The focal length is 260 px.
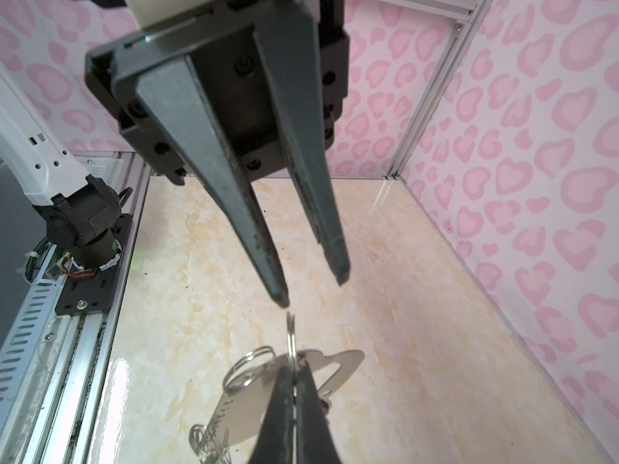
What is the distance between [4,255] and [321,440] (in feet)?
2.010

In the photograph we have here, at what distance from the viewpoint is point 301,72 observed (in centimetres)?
8.3

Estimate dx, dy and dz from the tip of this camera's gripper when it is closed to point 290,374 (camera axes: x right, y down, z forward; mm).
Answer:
(1, -6, -7)

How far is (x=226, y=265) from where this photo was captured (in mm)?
490

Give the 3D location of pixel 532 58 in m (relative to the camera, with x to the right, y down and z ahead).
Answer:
(0.426, -0.312, 0.531)

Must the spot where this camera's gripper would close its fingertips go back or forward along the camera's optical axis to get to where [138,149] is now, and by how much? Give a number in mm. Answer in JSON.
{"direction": "forward", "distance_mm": 19}

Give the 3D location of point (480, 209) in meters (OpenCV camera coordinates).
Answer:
(0.394, -0.049, 0.633)

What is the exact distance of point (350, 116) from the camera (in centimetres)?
73.5

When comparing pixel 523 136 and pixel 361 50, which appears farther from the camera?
pixel 361 50

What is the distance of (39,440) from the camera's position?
27.9cm

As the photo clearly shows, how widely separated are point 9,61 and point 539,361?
1156 millimetres

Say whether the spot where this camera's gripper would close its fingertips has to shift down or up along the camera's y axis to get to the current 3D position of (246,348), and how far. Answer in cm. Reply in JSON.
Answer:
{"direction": "down", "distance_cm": 11.9}

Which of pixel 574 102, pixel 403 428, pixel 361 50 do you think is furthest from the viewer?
pixel 361 50

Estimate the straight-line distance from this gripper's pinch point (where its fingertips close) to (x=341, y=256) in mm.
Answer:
49

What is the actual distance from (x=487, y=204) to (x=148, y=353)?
0.719 meters

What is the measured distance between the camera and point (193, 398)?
34.2 cm

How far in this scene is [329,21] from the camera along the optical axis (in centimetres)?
10.8

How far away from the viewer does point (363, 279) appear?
54.4 cm

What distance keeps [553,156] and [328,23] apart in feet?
1.938

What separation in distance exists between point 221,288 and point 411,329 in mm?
353

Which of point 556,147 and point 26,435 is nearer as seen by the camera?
point 26,435

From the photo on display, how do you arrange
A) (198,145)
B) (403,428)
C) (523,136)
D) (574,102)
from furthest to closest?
(523,136) > (574,102) > (403,428) > (198,145)

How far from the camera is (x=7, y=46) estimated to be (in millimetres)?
457

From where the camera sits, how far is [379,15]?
0.589m

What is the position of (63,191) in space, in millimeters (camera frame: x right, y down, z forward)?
(-321, -49, 317)

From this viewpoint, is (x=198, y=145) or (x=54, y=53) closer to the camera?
(x=198, y=145)

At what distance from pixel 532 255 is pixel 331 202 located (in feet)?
2.053
